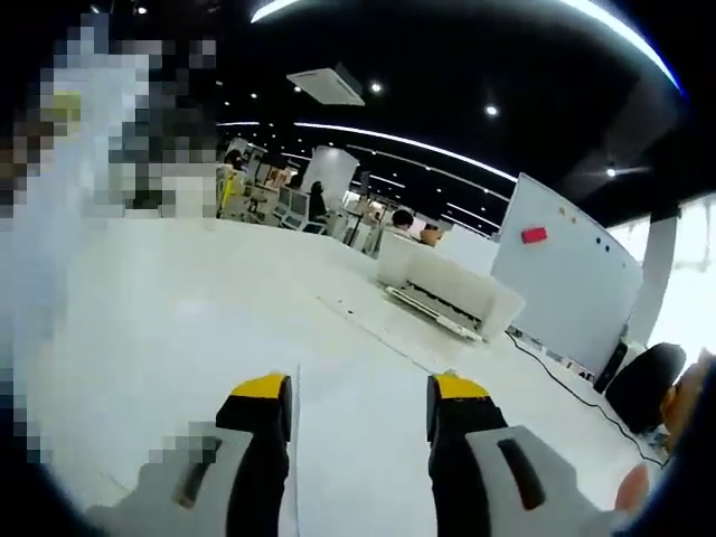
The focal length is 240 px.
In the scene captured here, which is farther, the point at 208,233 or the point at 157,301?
the point at 208,233

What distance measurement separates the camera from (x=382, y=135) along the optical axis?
413.4 cm

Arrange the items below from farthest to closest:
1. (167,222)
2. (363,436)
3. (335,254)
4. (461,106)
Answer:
(461,106)
(335,254)
(167,222)
(363,436)

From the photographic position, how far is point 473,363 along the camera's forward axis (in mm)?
387

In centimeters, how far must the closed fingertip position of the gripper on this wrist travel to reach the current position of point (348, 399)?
10.3

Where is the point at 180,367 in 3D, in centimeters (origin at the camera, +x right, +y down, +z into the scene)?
(-14.8, 7.9, 14.3)

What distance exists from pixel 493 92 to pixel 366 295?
284.5cm

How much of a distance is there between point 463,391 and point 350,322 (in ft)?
0.946

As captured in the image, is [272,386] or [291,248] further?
[291,248]

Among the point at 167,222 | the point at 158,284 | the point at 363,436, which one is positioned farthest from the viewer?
the point at 167,222

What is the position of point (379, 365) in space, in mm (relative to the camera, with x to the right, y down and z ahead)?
(27, 118, 282)

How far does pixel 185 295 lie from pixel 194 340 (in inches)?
3.35

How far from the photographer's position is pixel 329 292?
0.454m

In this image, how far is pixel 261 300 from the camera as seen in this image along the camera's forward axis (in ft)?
1.026

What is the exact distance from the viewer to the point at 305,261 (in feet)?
1.938

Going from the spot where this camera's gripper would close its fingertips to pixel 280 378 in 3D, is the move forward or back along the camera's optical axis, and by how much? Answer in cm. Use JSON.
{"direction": "back", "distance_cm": 3.3}

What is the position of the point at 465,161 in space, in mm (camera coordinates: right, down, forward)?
(1981, -2036, 3668)

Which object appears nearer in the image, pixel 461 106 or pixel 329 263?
pixel 329 263

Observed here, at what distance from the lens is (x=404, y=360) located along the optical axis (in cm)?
31.5

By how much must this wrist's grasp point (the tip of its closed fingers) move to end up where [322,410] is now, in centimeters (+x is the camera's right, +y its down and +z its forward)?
(-4.2, 6.4, 5.0)

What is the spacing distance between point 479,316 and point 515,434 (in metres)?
0.596

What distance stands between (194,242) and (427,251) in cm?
54.1

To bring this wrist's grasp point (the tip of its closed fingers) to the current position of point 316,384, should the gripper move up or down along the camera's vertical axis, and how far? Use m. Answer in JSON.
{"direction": "down", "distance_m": 0.053}

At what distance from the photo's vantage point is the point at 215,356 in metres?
0.178

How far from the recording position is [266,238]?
642 millimetres

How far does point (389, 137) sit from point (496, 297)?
453.2 cm

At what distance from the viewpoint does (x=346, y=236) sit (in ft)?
12.699
